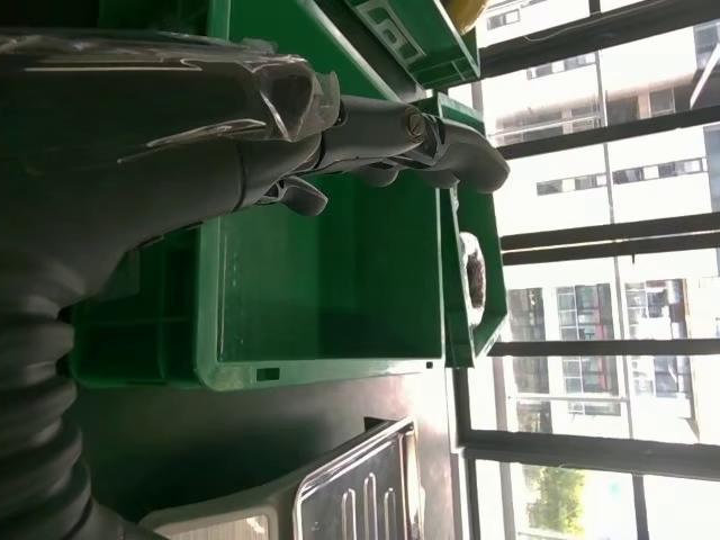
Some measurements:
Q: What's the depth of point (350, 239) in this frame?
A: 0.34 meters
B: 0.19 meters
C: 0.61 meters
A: C
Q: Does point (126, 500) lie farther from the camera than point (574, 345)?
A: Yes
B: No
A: B
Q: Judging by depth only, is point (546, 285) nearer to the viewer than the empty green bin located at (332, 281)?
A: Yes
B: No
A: B
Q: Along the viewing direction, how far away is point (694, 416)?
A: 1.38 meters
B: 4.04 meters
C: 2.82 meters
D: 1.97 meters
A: D
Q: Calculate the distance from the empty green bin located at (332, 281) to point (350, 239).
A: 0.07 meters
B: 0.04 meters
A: A
